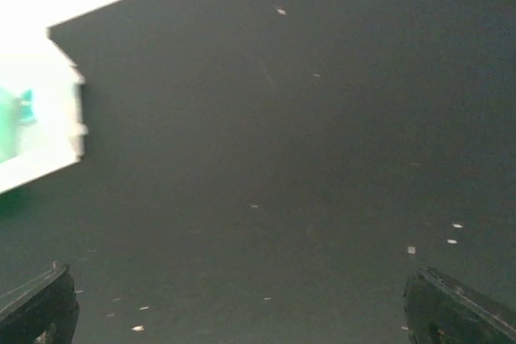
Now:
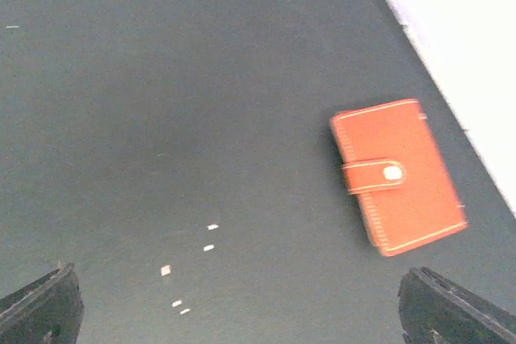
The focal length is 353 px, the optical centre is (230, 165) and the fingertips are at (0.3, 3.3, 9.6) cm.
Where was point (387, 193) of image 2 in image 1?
out of view
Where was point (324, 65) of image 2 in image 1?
out of view
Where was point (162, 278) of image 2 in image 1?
[408, 255]
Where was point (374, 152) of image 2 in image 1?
out of view
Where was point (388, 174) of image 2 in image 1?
out of view
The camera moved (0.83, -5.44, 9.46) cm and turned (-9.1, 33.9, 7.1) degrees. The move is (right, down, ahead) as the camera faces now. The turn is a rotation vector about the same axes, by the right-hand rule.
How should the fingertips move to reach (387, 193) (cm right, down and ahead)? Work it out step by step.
Match in image 1: out of view, so can't triangulate
Depth ≈ 24.8 cm
Right of the camera = (x - centre x) · depth / focal length = (387 - 230) · 24.8 / 353 = 11.0 cm
Down from the camera = (y - centre y) · depth / focal length = (193 - 165) · 24.8 / 353 = 2.0 cm
From the fingertips = (right, down, depth) - fingertips = (11.0, 2.0, 24.8) - (0.3, 3.3, 9.6) = (10.7, -1.3, 15.2) cm
Would the fingertips close on that exact spot? no
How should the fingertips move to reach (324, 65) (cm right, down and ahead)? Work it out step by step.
Match in image 1: out of view, so can't triangulate
Depth ≈ 28.6 cm
Right of the camera = (x - centre x) · depth / focal length = (324 - 230) · 28.6 / 353 = 7.6 cm
Down from the camera = (y - centre y) · depth / focal length = (65 - 165) · 28.6 / 353 = -8.1 cm
From the fingertips = (right, down, depth) - fingertips = (7.6, -8.1, 28.6) - (0.3, 3.3, 9.6) = (7.3, -11.4, 19.0) cm
Would the fingertips close on that exact spot? no
